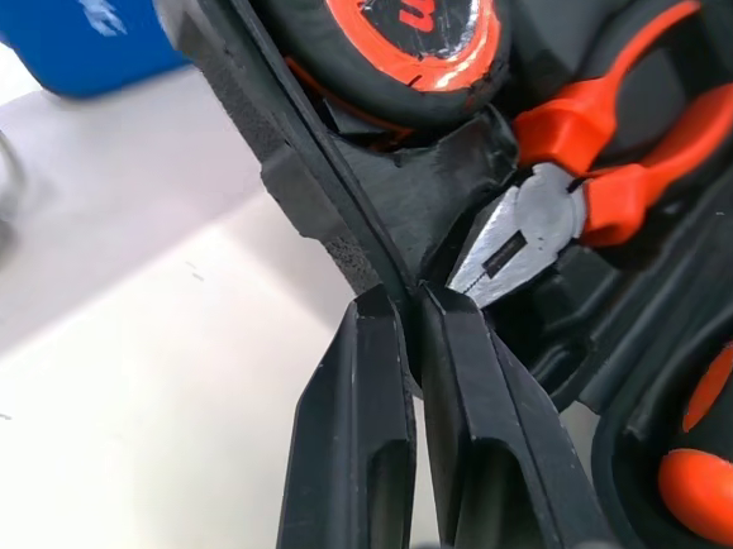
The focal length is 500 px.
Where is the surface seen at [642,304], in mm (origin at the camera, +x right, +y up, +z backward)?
(74, -8, -134)

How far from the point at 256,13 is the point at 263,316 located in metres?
0.12

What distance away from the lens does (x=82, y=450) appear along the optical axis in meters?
0.17

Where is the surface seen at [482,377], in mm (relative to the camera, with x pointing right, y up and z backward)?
(16, -14, -69)

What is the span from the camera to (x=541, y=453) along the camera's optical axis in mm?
61

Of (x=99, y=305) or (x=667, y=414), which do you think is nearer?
(x=667, y=414)

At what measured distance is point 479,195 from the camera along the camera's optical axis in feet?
0.40

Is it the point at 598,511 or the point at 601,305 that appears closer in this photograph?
the point at 598,511

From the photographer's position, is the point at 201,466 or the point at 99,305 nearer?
the point at 201,466

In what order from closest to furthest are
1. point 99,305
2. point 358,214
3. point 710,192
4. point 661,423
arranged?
point 358,214
point 661,423
point 710,192
point 99,305

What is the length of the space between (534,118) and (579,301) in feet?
0.16

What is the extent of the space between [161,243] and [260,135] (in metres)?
0.16

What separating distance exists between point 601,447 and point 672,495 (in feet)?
0.06

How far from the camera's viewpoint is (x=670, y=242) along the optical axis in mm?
141

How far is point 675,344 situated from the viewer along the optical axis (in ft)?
0.43

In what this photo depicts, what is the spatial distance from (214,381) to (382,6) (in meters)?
0.13

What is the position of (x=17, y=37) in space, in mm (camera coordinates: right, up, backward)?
(-255, 174, -360)

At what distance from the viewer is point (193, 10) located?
8.8cm

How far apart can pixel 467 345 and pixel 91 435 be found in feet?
0.50

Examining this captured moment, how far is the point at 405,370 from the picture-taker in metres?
0.07

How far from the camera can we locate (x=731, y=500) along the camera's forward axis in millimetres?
97

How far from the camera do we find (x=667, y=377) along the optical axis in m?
0.13

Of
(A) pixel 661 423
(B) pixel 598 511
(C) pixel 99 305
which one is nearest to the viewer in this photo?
(B) pixel 598 511
